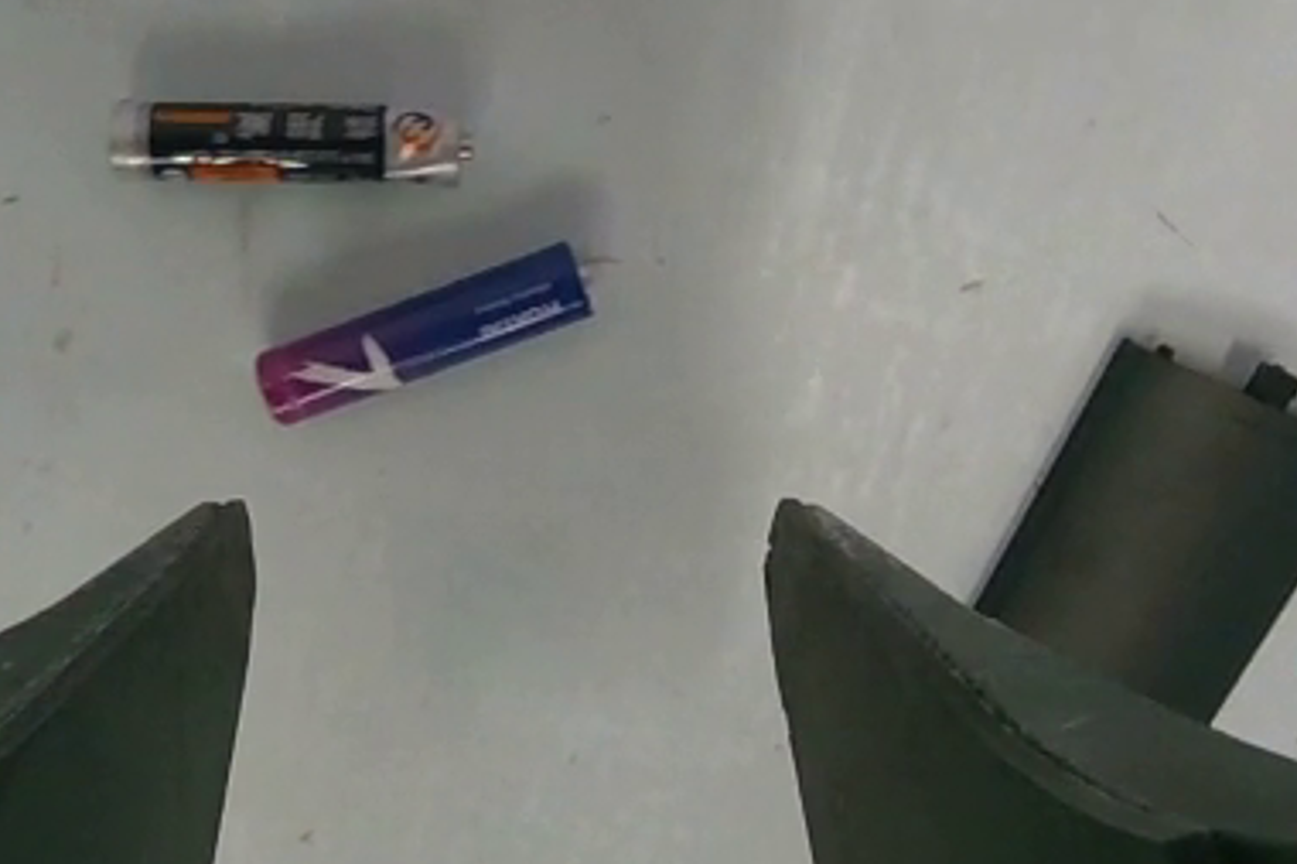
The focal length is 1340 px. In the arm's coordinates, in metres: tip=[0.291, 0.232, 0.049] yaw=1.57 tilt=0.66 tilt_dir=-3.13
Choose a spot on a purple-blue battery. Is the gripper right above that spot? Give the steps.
Purple-blue battery: pixel (322, 373)
Where the gripper would land: (512, 452)
Offset right in the picture ≈ -0.024 m
Offset up in the picture ≈ 0.013 m
Picture right, in the arm's axes = (cos(yaw), sin(yaw)) = (cos(1.57), sin(1.57)) = (0.001, 1.000)
Picture up, in the arm's axes = (-sin(yaw), cos(yaw)) = (-1.000, 0.001)
Move = offset right × picture right + offset up × picture up = -0.024 × (0.001, 1.000) + 0.013 × (-1.000, 0.001) = (-0.013, -0.024) m
Target = tip + move = (0.291, 0.232) + (-0.013, -0.024) = (0.278, 0.208) m
Distance to move = √((-0.013)² + (-0.024)²) = 0.027 m
Lined up (within 0.02 m)? 0.027 ≥ 0.02, so no
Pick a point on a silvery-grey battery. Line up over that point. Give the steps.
Silvery-grey battery: pixel (165, 138)
Where the gripper would land: (512, 452)
Offset right in the picture ≈ -0.041 m
Offset up in the picture ≈ 0.043 m
Picture right, in the arm's axes = (cos(yaw), sin(yaw)) = (cos(1.57), sin(1.57)) = (0.001, 1.000)
Picture up, in the arm's axes = (-sin(yaw), cos(yaw)) = (-1.000, 0.001)
Move = offset right × picture right + offset up × picture up = -0.041 × (0.001, 1.000) + 0.043 × (-1.000, 0.001) = (-0.043, -0.041) m
Target = tip + move = (0.291, 0.232) + (-0.043, -0.041) = (0.248, 0.191) m
Distance to move = √((-0.043)² + (-0.041)²) = 0.059 m
Lined up before the move (within 0.02 m)? 0.059 ≥ 0.02, so no
